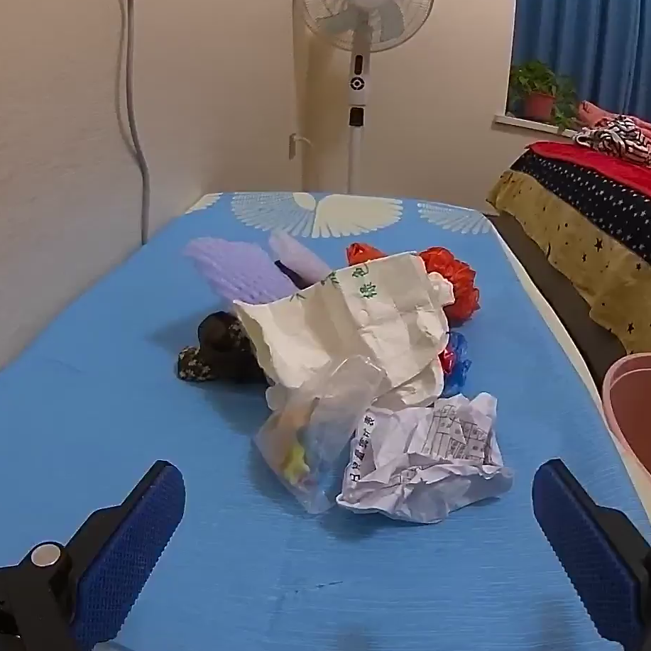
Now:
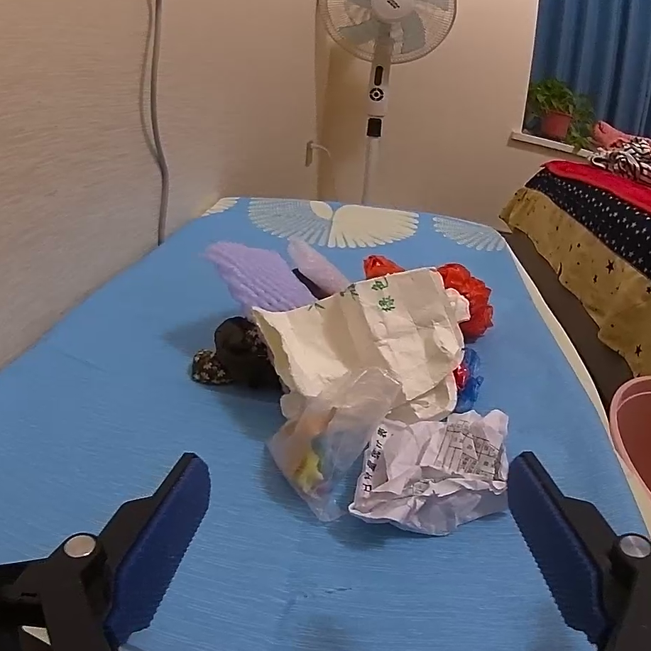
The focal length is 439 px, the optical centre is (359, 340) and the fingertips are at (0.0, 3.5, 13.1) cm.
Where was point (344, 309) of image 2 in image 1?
[325, 299]
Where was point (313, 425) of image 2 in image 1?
[297, 417]
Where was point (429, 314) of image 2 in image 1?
[412, 300]
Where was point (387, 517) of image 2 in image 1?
[376, 506]
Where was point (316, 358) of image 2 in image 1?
[299, 348]
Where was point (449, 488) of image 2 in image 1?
[437, 474]
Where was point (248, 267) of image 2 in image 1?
[229, 261]
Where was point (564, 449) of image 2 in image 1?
[558, 434]
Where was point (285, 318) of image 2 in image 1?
[267, 310]
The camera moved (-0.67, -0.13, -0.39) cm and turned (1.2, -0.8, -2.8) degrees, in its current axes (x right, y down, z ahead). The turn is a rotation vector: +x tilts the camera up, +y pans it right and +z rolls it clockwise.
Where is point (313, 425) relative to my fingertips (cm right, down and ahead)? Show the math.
Match in image 1: (297, 417)
Lens distortion: small
Corrected for the turn = (297, 417) rotated by (-1.2, 0.8, 2.8) degrees = (299, 423)
Disparity in x = 299 − 313 = -14 px
Pixels from centre = 299 − 359 = -60 px
Depth = (focal length × move right − pixels from centre × move ahead) / disparity = (439 × (-0.67) − (-60) × (-0.39)) / (-14) = (-294.13 − 23.4) / (-14) = -317.53 / (-14) = 22.7 cm
Right of the camera = (x − centre x) × depth / focal length = (313 − 359) × 22.7 / 439 = -2.4 cm
Down from the camera = (y − centre y) × depth / focal length = (425 − 340) × 22.7 / 439 = 4.4 cm
Offset = (right, down, depth) − fingertips = (-2.4, 4.4, 22.7) − (0.0, 3.5, 13.1) = (-2.4, 0.9, 9.6) cm
If I closed now, would that point be between the fingertips? no
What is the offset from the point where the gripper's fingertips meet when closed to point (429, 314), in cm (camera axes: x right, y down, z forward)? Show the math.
Match in image 1: (412, 300)
Lens distortion: small
Corrected for the turn = (412, 300) rotated by (-1.2, 0.8, 2.8) degrees = (420, 312)
Disparity in x = 420 − 429 = -9 px, too small to triangulate
Depth ≈ 28.5 cm
Right of the camera = (x − centre x) × depth / focal length = (429 − 359) × 28.5 / 439 = 4.5 cm
Down from the camera = (y − centre y) × depth / focal length = (314 − 340) × 28.5 / 439 = -1.7 cm
Offset = (right, down, depth) − fingertips = (4.5, -1.7, 28.5) − (0.0, 3.5, 13.1) = (4.5, -5.2, 15.4) cm
If I closed now, would that point be between the fingertips? no
